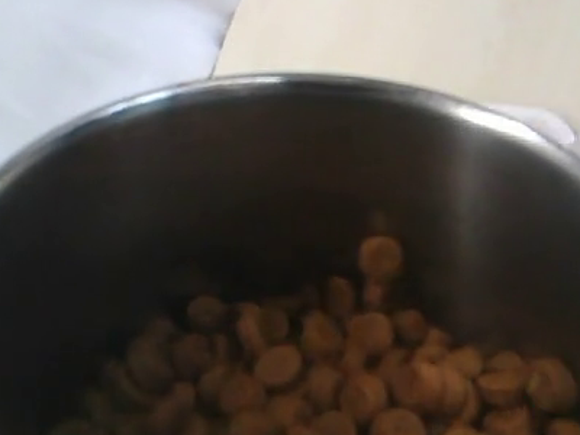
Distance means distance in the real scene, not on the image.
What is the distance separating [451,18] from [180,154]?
0.33m

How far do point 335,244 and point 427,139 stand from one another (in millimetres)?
24

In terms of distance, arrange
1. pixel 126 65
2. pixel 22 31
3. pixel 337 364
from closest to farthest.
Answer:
pixel 337 364, pixel 22 31, pixel 126 65

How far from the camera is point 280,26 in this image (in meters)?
0.50

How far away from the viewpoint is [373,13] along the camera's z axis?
443 mm

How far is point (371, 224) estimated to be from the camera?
114 millimetres

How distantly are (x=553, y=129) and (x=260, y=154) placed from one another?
25.8 cm

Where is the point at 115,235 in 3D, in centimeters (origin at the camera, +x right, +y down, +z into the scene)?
(-2.6, 0.3, 10.8)

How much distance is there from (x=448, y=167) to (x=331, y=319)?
0.03 metres

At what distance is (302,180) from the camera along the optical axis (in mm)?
113

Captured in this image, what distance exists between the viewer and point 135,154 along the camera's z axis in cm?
10.4

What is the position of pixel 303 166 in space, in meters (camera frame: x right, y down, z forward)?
(0.002, -0.008, 0.112)

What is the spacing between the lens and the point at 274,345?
0.10m

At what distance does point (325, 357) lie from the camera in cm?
9.9

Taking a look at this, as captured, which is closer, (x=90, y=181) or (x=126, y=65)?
(x=90, y=181)

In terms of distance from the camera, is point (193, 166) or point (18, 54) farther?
point (18, 54)

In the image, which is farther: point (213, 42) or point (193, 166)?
point (213, 42)

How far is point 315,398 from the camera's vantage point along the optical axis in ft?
0.30

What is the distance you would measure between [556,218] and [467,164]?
0.01 m

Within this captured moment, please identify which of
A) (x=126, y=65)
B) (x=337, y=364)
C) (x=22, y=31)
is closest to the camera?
(x=337, y=364)

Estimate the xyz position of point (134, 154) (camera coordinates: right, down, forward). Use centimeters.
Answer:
(-2.2, -0.9, 10.4)

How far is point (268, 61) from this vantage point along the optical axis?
1.637 feet
